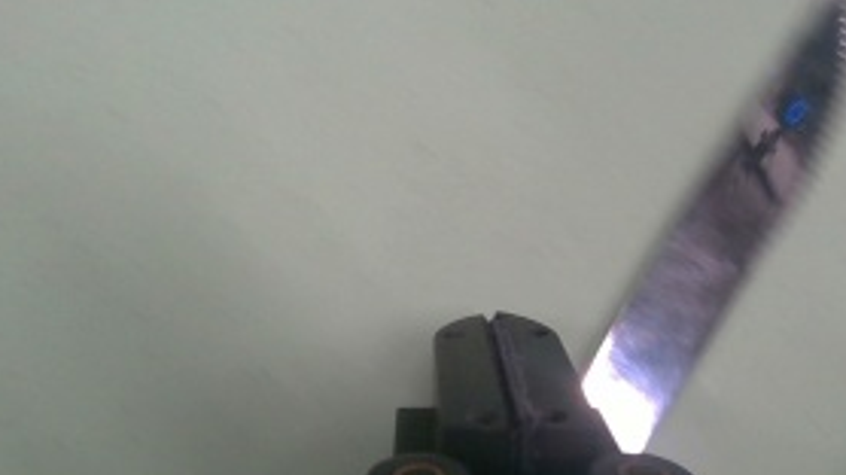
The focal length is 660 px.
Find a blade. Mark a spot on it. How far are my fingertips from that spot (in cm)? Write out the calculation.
Where the fingertips would meet: pixel (480, 370), depth ~ 11.2 cm
Blade: pixel (667, 318), depth ~ 11.4 cm
Forward = object depth - fingertip depth = 11.4 - 11.2 = 0.2 cm
Right of the fingertips ~ 3.3 cm
Down from the fingertips ~ -0.9 cm
Total distance = sqrt(forward**2 + right**2 + down**2) = sqrt(0.2**2 + 3.3**2 + (-0.9)**2) = 3.4 cm
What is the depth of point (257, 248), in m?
0.119
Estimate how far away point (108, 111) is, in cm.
12.4
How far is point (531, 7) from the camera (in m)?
0.123
